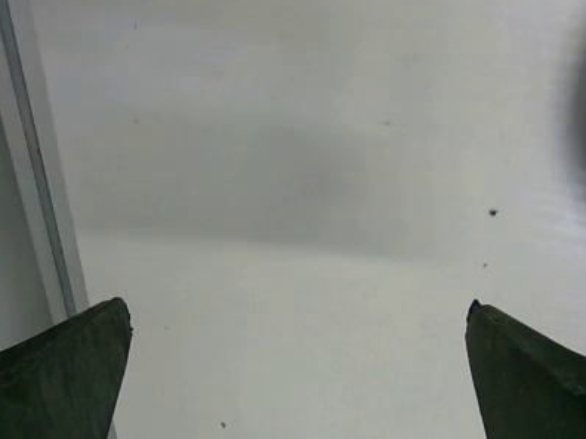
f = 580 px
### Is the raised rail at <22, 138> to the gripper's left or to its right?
It's left for the raised rail at <22, 138>.

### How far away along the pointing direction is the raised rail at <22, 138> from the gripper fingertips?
10.5cm along the approach axis.

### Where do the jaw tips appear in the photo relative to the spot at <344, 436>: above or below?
The jaw tips appear above the spot at <344, 436> in the photo.

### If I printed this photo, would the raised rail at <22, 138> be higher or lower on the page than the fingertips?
In the photo, the raised rail at <22, 138> appears higher than the fingertips.

